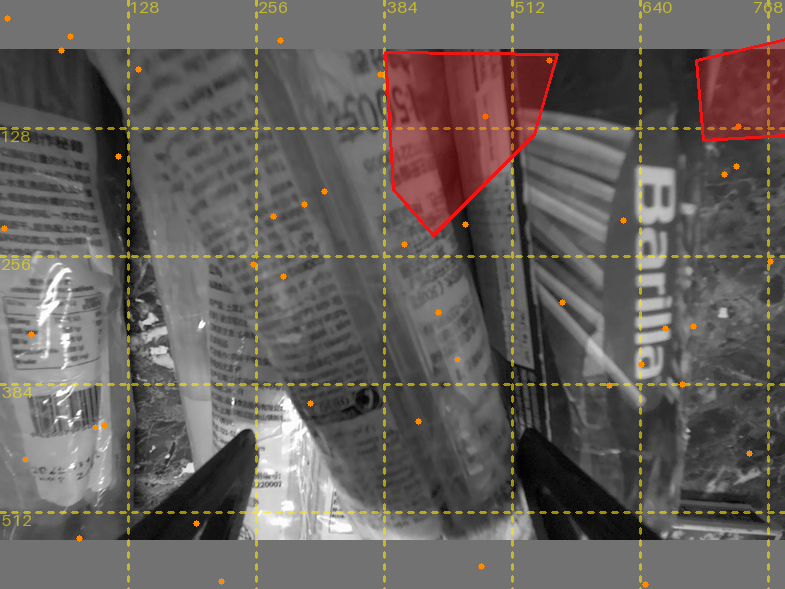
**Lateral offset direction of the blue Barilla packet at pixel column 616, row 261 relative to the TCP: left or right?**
Right.

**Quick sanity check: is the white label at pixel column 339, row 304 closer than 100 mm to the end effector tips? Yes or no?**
Yes.

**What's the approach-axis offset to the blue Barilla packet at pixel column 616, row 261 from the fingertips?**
8 mm.

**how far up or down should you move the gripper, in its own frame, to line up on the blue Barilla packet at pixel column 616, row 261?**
Up by 60 mm.

